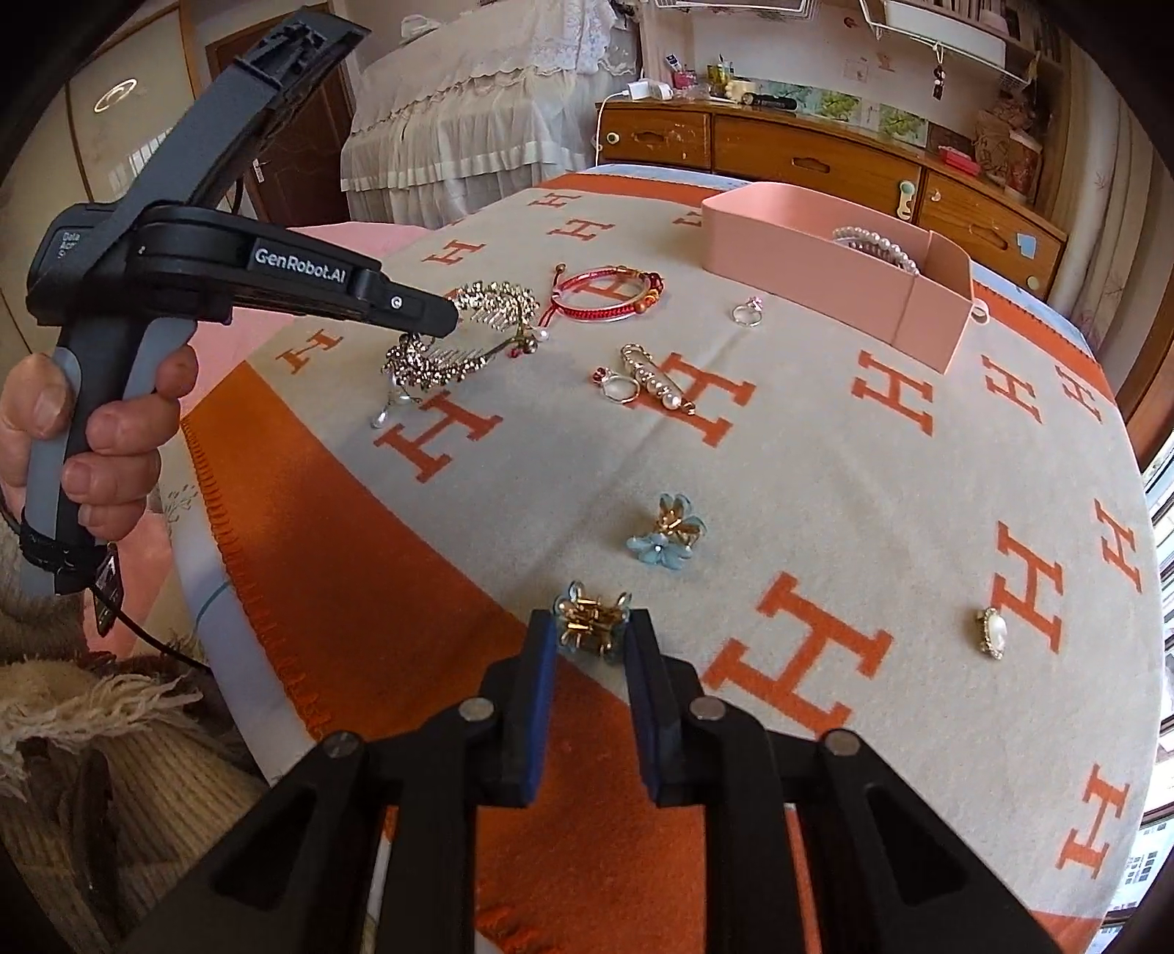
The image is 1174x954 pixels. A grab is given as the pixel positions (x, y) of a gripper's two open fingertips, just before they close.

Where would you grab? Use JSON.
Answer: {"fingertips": [[639, 603], [688, 479]]}

